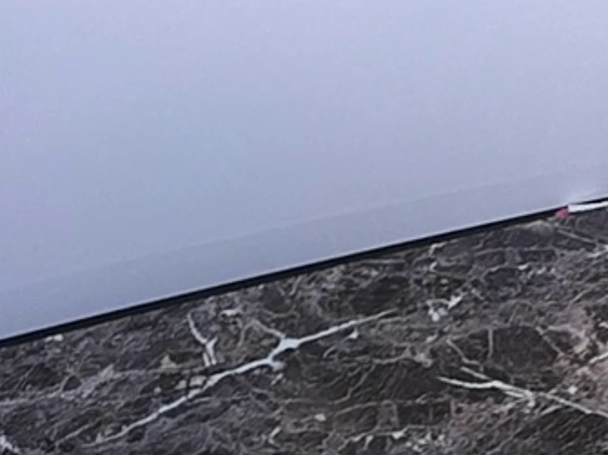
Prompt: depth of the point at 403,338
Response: approx. 52.9 centimetres

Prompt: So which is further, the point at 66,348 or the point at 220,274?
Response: the point at 220,274

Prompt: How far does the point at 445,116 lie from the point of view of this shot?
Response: approx. 60.9 centimetres

